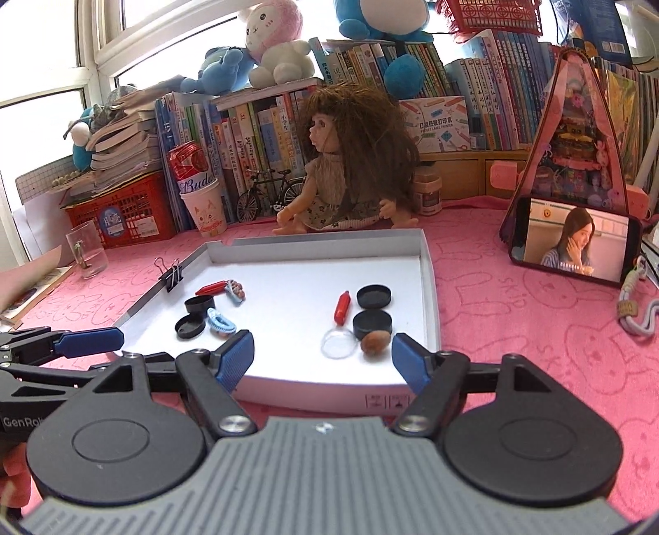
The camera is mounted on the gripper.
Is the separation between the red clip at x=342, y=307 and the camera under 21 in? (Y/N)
Y.
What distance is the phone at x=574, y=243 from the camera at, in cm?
Approximately 25.6 cm.
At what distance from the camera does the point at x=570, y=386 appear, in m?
Approximately 0.155 m.
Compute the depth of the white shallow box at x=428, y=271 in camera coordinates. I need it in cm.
Approximately 27.6 cm.
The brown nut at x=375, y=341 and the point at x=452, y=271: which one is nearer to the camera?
The brown nut at x=375, y=341.
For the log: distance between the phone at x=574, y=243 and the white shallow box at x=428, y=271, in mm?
Approximately 182 mm.
